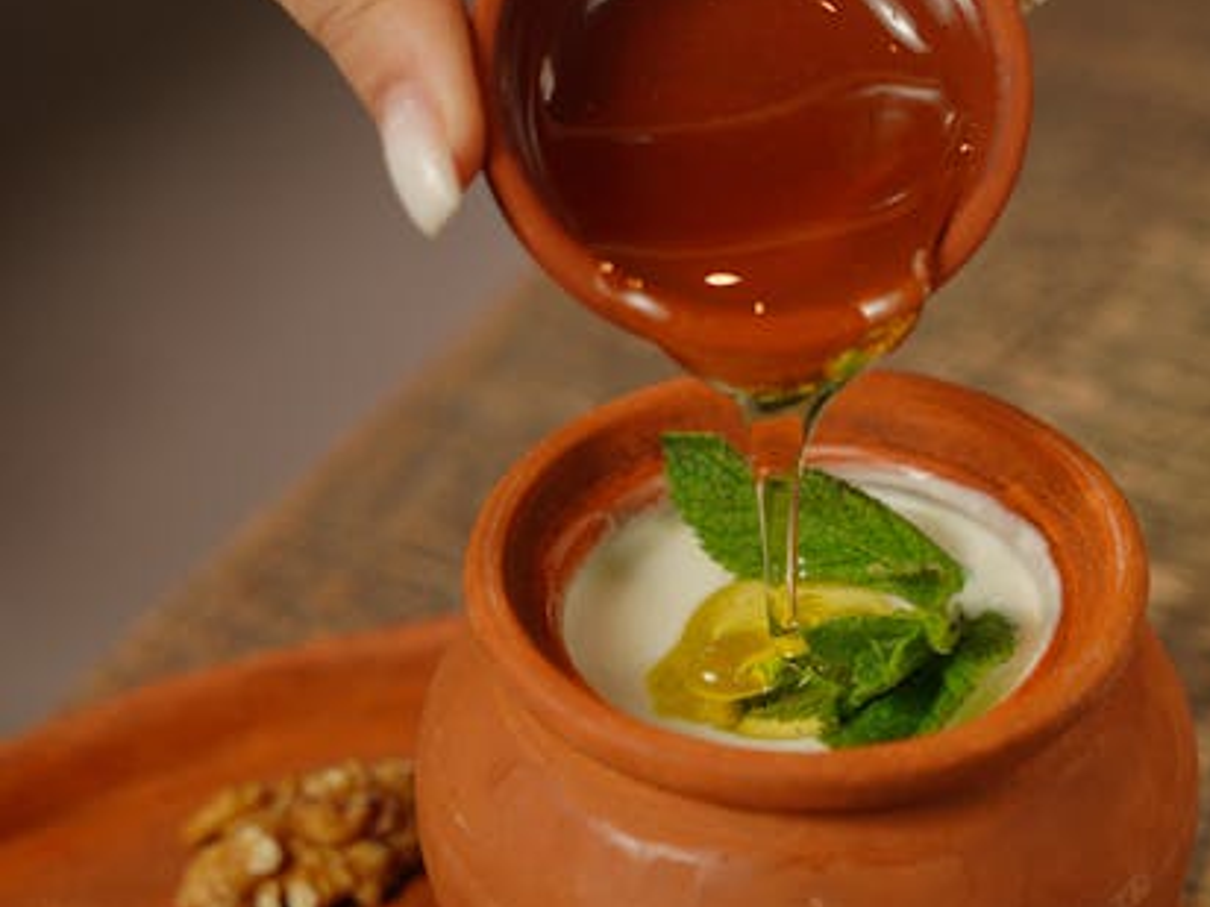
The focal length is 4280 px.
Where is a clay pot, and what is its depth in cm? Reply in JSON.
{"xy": [826, 849], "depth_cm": 50.3}
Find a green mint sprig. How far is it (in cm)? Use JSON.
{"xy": [847, 647], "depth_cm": 52.6}
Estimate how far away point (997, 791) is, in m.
0.508
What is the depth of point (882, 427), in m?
0.559
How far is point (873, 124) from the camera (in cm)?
52.1
